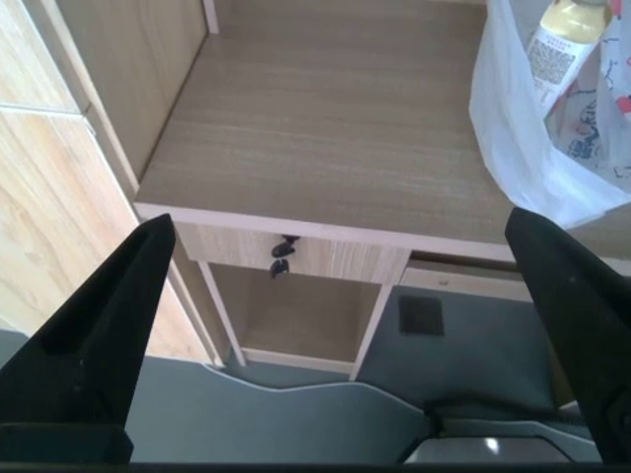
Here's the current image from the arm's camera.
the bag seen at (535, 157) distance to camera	42.3 cm
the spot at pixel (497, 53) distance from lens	48.7 cm
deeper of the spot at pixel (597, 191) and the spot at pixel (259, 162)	the spot at pixel (259, 162)
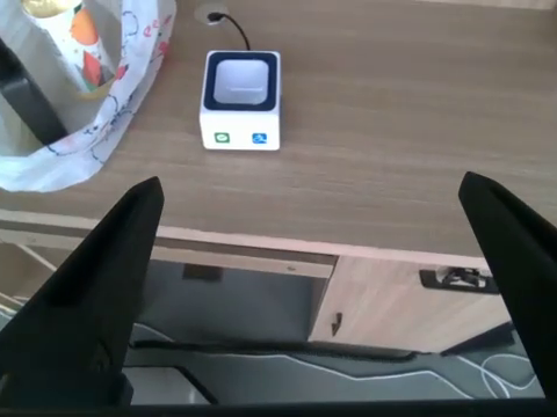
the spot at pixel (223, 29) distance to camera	61.0 cm
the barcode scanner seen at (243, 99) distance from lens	44.6 cm
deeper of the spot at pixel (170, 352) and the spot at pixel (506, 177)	the spot at pixel (170, 352)
